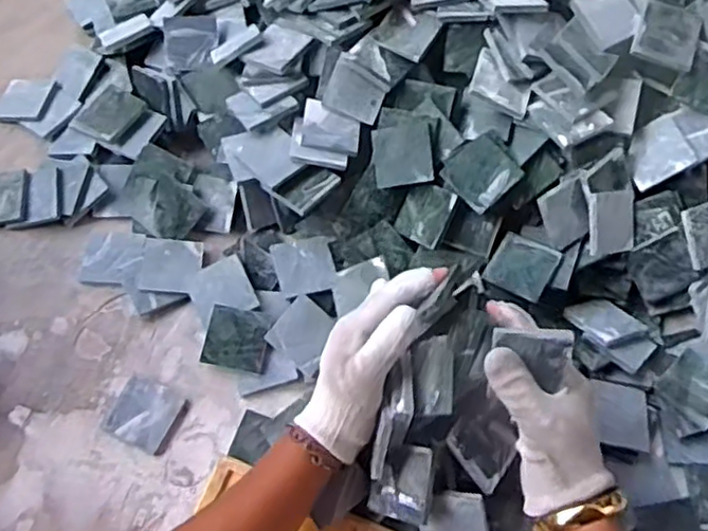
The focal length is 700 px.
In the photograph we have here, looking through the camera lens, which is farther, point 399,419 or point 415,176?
point 415,176

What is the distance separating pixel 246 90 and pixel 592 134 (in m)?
0.296

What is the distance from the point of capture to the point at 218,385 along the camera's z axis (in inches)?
22.16

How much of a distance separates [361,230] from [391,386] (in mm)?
190

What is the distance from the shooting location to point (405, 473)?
47.2 centimetres

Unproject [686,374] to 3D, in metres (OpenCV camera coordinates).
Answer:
(0.264, 0.087, 0.564)

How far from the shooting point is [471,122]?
1.984ft

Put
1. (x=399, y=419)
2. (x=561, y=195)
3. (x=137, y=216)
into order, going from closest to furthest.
(x=399, y=419) < (x=561, y=195) < (x=137, y=216)

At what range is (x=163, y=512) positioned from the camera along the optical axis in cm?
51.3

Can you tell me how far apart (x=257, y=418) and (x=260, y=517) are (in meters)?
0.126

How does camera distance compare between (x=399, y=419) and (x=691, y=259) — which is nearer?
(x=399, y=419)

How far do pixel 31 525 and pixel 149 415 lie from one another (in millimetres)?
108

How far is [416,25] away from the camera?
60.5cm

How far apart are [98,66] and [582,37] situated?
1.446 feet

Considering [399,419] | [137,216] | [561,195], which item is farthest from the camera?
[137,216]

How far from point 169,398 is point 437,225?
0.254m

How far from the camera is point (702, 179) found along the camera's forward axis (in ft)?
1.906

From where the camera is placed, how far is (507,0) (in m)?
0.575

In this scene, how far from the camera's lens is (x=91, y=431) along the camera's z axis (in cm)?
53.3

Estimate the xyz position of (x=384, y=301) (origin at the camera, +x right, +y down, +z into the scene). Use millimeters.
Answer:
(21, 25, 475)

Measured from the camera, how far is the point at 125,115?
636 mm

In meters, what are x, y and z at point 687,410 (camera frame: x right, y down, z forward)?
(0.260, 0.113, 0.554)

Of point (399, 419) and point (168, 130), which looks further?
point (168, 130)
